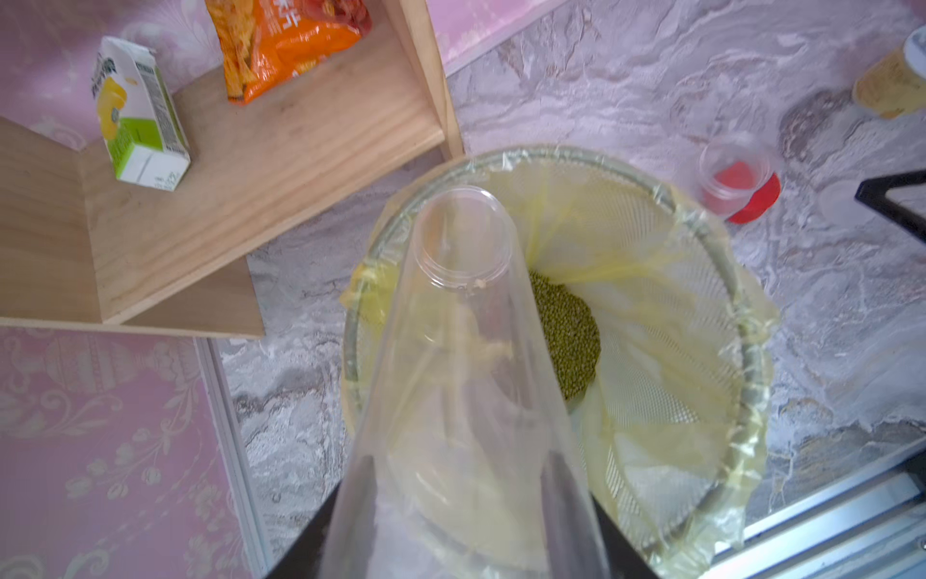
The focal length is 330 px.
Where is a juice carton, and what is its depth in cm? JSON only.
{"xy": [140, 110], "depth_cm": 29.6}
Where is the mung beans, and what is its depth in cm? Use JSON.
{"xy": [566, 337], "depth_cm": 39.9}
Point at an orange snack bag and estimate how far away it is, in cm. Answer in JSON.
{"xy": [286, 45], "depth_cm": 28.6}
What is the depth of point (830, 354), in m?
0.383
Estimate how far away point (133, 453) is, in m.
0.438
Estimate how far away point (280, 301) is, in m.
0.528
